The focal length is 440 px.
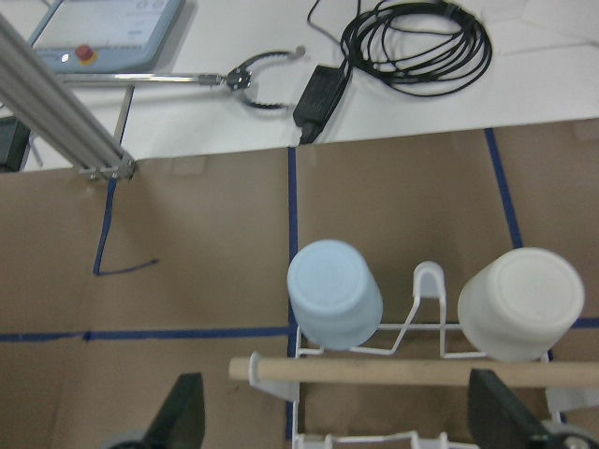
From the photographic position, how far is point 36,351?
49.1 centimetres

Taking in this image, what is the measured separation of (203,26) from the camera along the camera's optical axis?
79.8 cm

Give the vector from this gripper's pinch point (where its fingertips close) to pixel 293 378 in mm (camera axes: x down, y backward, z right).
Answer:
(35, -102, -17)

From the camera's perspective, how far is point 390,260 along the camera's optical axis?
1.528ft

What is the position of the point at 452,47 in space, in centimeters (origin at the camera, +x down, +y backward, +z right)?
(-27.1, -66.4, 23.1)

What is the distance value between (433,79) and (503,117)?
0.12m

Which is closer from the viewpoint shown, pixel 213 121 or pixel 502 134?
pixel 502 134

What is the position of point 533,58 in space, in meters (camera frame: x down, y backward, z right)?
(-0.245, -0.638, 0.341)

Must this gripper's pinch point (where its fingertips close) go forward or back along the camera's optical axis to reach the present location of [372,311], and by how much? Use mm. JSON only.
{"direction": "forward", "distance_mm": 166}

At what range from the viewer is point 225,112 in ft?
2.28

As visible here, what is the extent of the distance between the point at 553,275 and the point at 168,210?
0.42 meters

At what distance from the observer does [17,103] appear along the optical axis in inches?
17.50

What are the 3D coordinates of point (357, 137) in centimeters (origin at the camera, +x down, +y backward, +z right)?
(-12.7, -63.1, 8.0)

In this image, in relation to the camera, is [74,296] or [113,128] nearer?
[74,296]

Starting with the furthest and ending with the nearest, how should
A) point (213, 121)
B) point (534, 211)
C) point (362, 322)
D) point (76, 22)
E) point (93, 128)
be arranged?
point (76, 22) > point (213, 121) > point (93, 128) > point (534, 211) > point (362, 322)

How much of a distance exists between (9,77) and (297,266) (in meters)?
0.34

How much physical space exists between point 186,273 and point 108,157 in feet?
0.58

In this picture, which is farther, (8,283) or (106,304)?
(8,283)

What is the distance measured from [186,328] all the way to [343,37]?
0.52m

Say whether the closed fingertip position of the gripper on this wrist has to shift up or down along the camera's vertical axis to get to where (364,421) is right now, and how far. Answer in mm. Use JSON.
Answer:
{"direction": "down", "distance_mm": 124}

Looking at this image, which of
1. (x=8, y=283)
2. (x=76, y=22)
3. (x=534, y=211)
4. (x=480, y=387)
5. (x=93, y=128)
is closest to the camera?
(x=480, y=387)

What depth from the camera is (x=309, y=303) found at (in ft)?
0.98

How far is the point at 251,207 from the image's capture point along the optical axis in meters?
0.52

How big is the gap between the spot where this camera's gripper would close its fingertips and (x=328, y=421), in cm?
27.8

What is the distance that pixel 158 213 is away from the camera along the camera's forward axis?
1.777 feet

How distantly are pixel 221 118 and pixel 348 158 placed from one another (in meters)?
0.26

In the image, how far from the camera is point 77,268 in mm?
528
